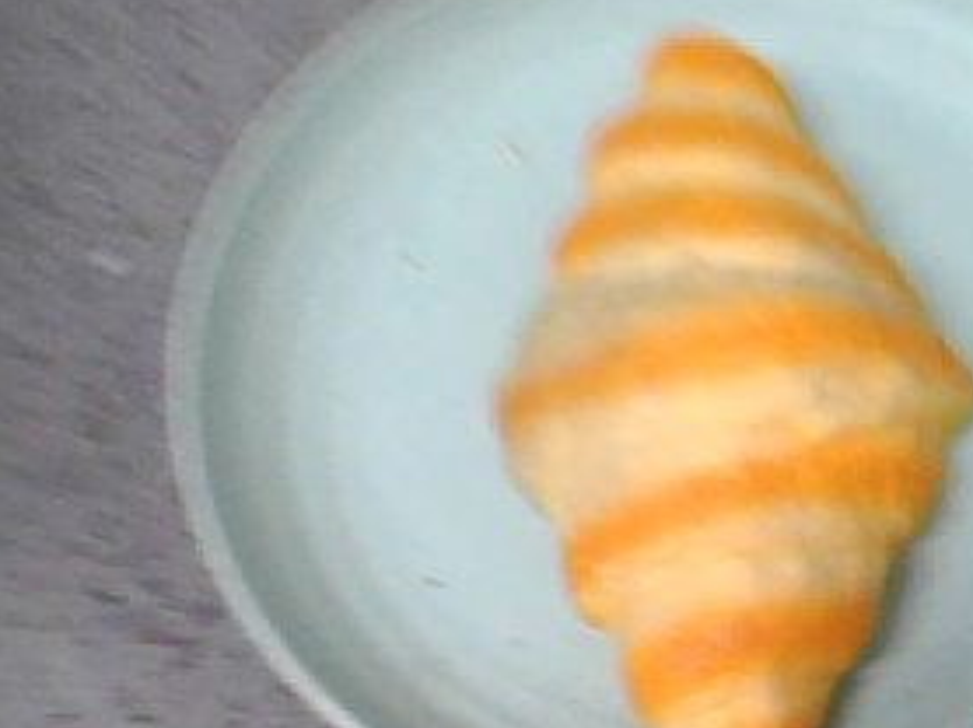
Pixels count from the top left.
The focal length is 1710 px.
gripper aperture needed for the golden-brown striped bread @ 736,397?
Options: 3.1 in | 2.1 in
3.1 in
